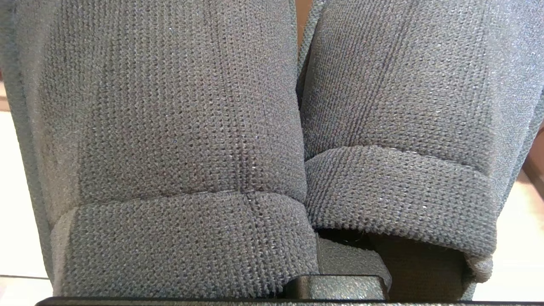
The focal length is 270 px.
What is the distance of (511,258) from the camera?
2.528ft

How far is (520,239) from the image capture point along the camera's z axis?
2.656ft

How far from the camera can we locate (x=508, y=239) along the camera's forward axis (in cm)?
80.9

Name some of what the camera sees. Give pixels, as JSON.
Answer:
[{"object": "slippers", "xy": [179, 128]}]
